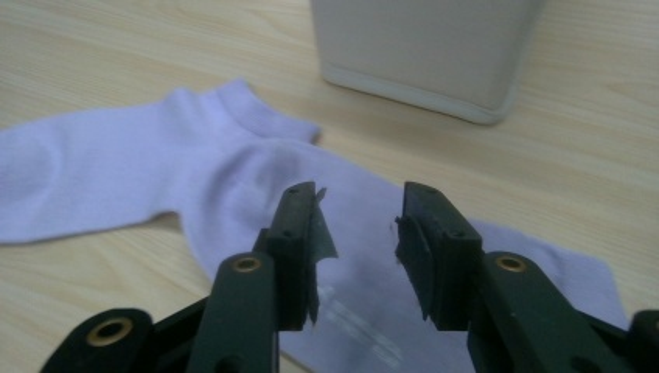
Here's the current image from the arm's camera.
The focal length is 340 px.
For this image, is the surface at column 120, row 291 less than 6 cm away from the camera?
Nope
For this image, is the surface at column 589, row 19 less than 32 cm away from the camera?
Yep
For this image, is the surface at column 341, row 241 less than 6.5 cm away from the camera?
Nope
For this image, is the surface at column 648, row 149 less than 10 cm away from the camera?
Nope
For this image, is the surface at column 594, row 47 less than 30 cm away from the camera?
Yep
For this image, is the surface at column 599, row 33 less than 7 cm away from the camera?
Nope
